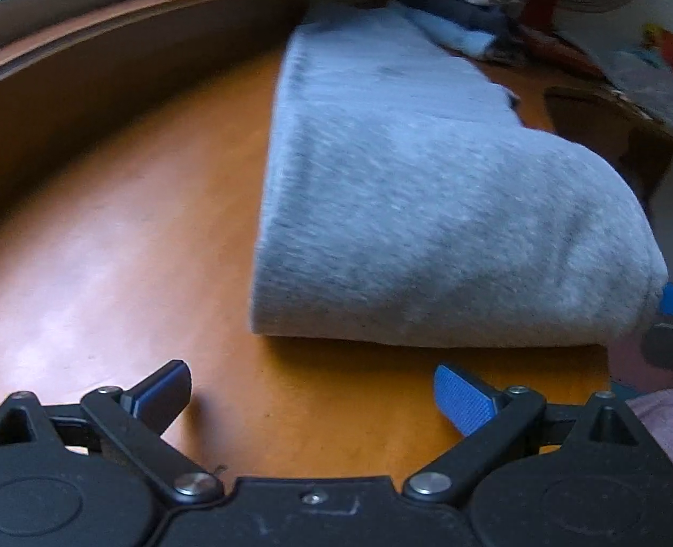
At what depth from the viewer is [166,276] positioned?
7.81 inches

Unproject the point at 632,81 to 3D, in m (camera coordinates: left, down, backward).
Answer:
(-0.798, -0.506, -0.769)

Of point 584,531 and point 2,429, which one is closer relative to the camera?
point 584,531

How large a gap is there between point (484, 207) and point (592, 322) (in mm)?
79

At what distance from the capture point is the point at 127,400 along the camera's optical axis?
0.10 metres

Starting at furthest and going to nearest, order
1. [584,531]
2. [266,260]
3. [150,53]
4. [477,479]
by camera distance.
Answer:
[150,53], [266,260], [477,479], [584,531]

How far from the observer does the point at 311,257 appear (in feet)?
0.47

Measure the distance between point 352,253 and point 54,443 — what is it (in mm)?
112

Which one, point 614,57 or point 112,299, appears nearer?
point 112,299

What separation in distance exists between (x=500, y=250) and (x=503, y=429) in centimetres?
8.8

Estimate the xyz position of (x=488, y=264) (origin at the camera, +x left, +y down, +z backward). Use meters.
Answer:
(-0.059, -0.003, -0.150)

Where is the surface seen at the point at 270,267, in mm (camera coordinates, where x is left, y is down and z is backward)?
(23, -2, -142)

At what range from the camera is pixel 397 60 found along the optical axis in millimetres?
448

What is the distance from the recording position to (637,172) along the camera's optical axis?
1.00 meters

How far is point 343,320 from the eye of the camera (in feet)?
0.51

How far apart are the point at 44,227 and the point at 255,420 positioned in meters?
0.19

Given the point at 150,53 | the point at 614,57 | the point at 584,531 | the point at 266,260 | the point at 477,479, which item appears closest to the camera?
the point at 584,531

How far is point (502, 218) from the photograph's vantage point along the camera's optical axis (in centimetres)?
15.0

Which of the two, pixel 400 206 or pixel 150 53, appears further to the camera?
pixel 150 53

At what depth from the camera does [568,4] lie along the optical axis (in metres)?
0.72

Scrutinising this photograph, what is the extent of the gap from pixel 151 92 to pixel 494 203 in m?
0.35

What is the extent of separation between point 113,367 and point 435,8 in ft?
2.42

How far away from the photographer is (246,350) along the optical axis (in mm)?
176
